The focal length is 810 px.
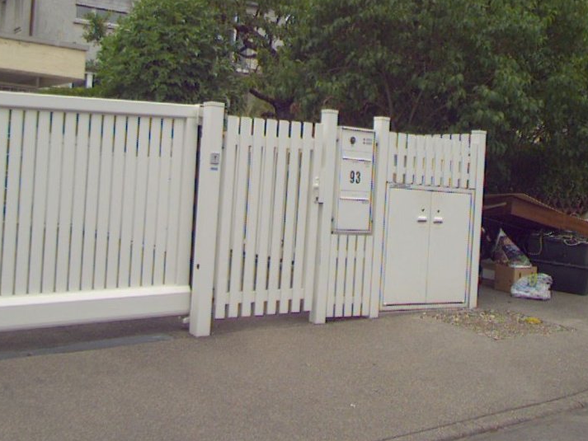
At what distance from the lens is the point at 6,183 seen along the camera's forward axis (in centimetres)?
541

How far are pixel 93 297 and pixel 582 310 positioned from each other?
4.98 metres

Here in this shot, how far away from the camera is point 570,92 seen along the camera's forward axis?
29.8 feet

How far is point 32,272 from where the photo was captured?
553 cm

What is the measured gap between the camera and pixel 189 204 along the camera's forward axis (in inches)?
240

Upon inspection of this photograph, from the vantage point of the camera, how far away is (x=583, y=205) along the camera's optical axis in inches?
464

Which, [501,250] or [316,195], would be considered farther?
[501,250]

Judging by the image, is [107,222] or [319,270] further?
[319,270]

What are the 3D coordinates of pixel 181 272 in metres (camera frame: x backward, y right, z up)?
(-6.37, -0.89, -0.39)

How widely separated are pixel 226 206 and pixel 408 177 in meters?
1.99

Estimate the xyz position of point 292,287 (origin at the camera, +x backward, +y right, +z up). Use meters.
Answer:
(-6.76, -0.02, -0.53)

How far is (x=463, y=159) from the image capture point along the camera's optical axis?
26.0 ft

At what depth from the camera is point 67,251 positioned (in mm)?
5669

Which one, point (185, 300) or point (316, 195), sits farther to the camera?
point (316, 195)

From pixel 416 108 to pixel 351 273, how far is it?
314 centimetres

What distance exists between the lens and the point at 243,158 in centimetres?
635

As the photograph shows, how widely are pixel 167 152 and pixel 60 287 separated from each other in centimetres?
125

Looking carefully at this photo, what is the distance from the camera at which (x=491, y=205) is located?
945 centimetres

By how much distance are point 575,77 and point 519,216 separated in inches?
69.8

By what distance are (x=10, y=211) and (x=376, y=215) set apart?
3.24m

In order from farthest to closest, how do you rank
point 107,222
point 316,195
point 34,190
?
point 316,195 → point 107,222 → point 34,190

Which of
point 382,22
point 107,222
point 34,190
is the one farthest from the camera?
point 382,22

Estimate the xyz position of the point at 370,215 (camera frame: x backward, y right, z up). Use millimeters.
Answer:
(-7236, 672, 49)
